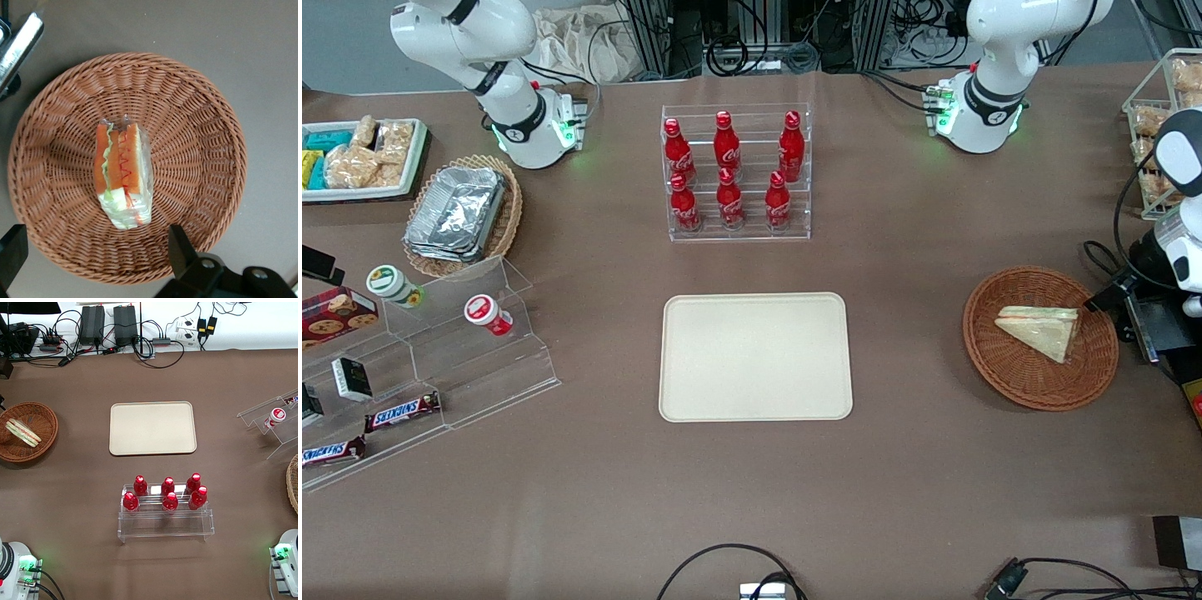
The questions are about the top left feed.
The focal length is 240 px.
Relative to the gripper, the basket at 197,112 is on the right.
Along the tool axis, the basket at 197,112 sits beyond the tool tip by 16.3 cm.
